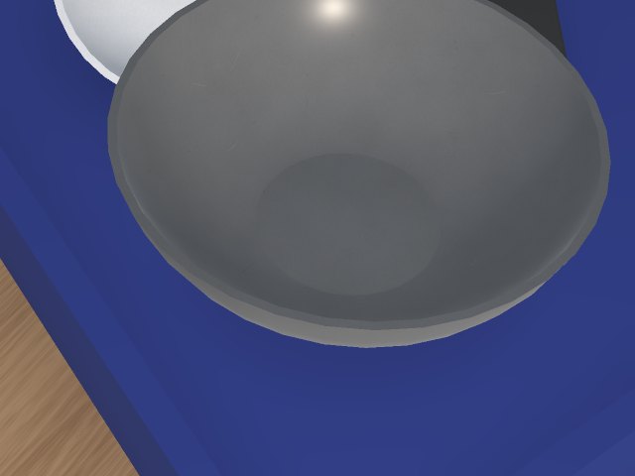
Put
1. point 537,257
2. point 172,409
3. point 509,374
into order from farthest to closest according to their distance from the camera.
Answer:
point 509,374 > point 537,257 > point 172,409

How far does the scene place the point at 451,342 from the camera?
1.434 ft

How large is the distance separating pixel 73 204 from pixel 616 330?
0.209 meters

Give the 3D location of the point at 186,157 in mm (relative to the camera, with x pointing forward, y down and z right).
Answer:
(425, -29, -47)

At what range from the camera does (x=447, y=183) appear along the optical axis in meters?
0.444

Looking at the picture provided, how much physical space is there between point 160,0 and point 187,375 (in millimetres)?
159

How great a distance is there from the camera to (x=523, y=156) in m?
0.430

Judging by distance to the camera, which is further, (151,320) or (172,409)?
(151,320)

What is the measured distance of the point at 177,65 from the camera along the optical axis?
0.425m

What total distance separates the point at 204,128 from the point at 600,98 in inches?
6.54

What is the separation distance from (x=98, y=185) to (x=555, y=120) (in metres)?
0.175

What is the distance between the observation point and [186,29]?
42.5 cm

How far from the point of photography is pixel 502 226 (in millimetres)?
422

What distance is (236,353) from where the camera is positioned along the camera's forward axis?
43.3 cm

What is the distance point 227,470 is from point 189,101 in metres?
0.131

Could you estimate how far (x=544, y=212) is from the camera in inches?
16.15

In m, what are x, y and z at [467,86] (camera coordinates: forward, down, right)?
(0.448, -0.056, 0.056)

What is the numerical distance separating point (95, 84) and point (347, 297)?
0.151 m

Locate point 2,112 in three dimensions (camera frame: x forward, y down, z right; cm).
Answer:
(48.0, -5.0, -12.6)

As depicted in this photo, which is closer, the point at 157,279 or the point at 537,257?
the point at 537,257

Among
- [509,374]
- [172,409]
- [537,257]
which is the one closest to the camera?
[172,409]

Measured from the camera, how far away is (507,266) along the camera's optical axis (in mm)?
404
